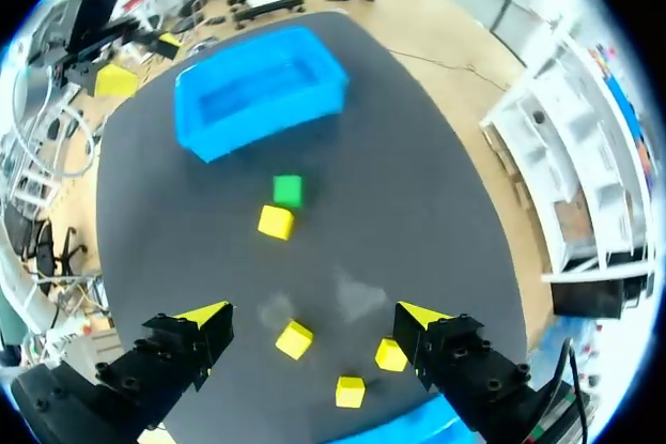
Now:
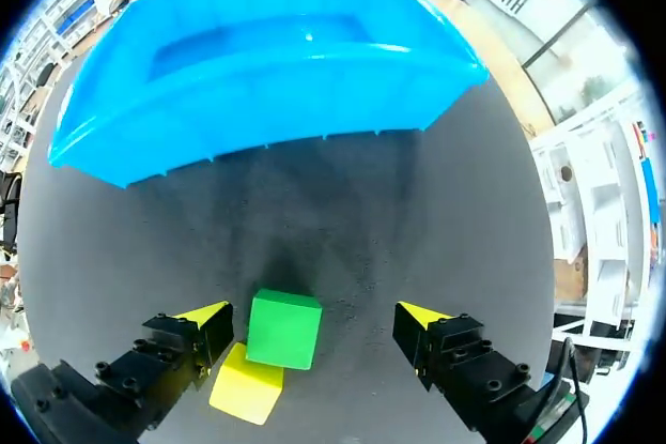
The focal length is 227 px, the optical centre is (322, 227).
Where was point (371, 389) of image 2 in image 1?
[337, 226]
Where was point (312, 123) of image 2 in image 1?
[291, 123]
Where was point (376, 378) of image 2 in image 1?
[338, 218]
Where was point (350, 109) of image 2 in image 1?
[303, 114]
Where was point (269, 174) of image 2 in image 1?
[279, 145]
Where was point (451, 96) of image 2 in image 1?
[342, 95]
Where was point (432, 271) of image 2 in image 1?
[353, 167]
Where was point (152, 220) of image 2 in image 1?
[229, 173]
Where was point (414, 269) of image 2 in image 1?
[344, 167]
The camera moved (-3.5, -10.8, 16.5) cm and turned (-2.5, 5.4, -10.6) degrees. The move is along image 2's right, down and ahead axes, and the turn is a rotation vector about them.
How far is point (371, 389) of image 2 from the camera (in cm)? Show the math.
Match in image 1: (337, 226)
Lens distortion: too large to triangulate
Depth by eye ≈ 10.6 cm
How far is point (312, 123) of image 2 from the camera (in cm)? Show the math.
Match in image 1: (291, 123)
Lens distortion: too large to triangulate
Depth by eye ≈ 11.0 cm
